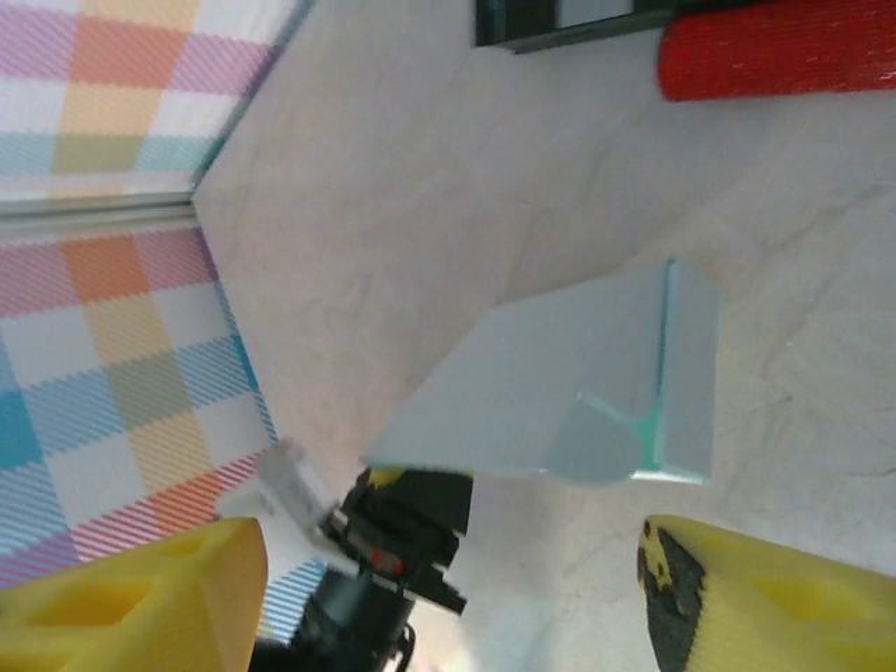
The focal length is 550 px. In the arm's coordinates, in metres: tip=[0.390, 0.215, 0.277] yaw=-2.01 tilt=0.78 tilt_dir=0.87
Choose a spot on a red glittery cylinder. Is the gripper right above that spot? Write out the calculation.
Red glittery cylinder: at (776, 48)
Going straight down, the gripper lands at: (813, 299)
Offset right in the image ≈ -0.022 m
Offset up in the image ≈ 0.112 m
Image right, in the arm's axes = (cos(yaw), sin(yaw)) = (cos(-2.01), sin(-2.01)) = (-0.425, -0.905)
Image up, in the arm's axes = (-sin(yaw), cos(yaw)) = (0.905, -0.425)
Move = offset right × image right + offset up × image up = -0.022 × (-0.425, -0.905) + 0.112 × (0.905, -0.425) = (0.111, -0.028) m
New position = tip + move = (0.390, 0.215) + (0.111, -0.028) = (0.501, 0.187) m
Length of the move = √(0.111² + (-0.028)²) = 0.114 m
Lined up (within 0.02 m)? 0.114 ≥ 0.02, so no
